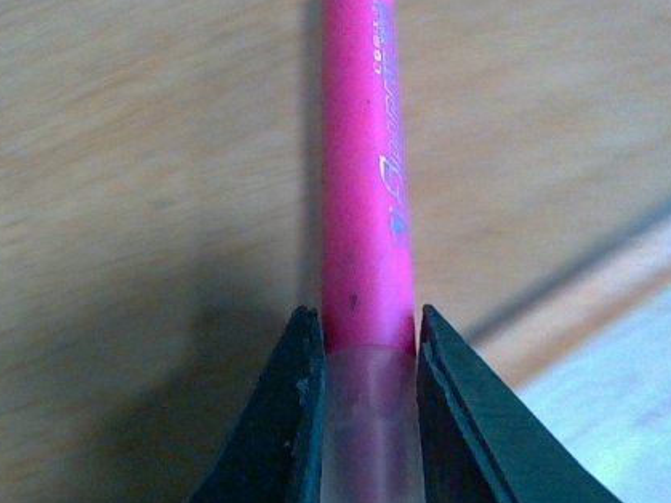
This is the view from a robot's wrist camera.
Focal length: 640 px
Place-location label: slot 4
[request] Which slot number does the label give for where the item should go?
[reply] Slot 4
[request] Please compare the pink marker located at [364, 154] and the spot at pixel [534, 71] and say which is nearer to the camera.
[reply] The pink marker located at [364, 154].
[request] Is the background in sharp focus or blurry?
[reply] Blurry
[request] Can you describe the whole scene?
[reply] A close-up view shows a bright pink, pen-shaped object with shiny lettering on its side and a translucent end, positioned between two dark gripper fingers. Behind it is a blurry light-brown wooden surface, with a dark diagonal line and a pale area toward the lower right.
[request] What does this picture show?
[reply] A bright pink, pen-like object with a translucent end lies between two dark gripper fingers above a wooden surface.
